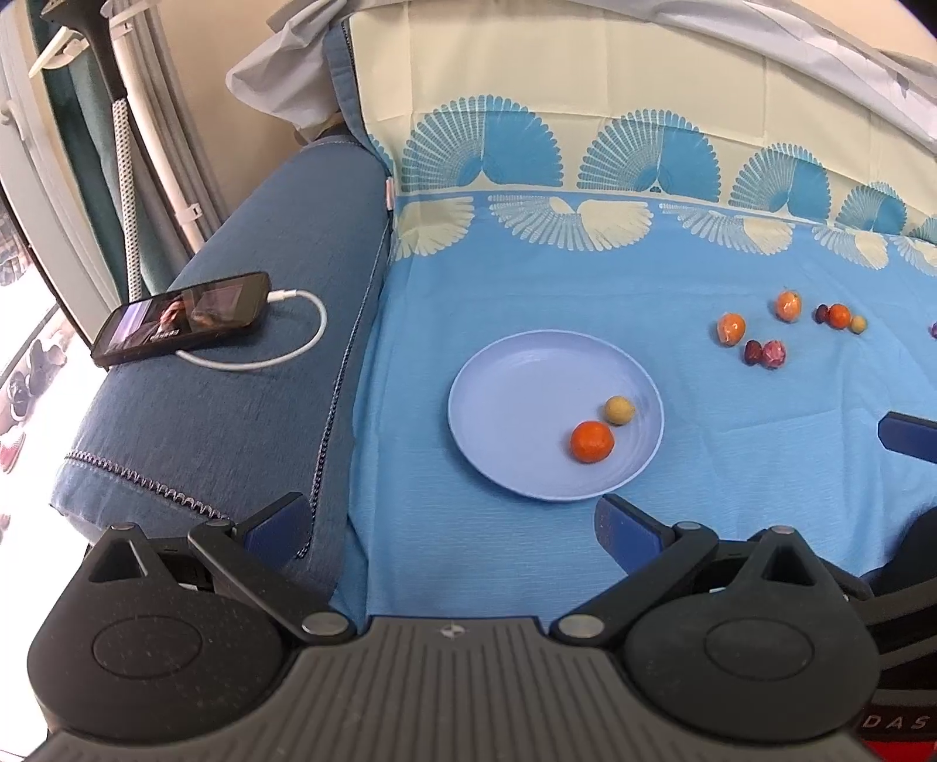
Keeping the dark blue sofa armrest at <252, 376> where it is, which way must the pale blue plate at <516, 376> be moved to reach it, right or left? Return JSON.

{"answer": "left"}

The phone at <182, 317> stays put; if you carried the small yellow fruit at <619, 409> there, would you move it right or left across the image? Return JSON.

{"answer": "left"}

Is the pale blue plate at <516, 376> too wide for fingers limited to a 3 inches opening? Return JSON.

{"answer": true}

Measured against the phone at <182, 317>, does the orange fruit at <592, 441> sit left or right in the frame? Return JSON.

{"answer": "right"}

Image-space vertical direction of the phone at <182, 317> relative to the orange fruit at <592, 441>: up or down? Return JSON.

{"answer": "up"}

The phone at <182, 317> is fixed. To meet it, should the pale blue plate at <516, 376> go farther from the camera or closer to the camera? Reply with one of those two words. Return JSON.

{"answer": "closer"}

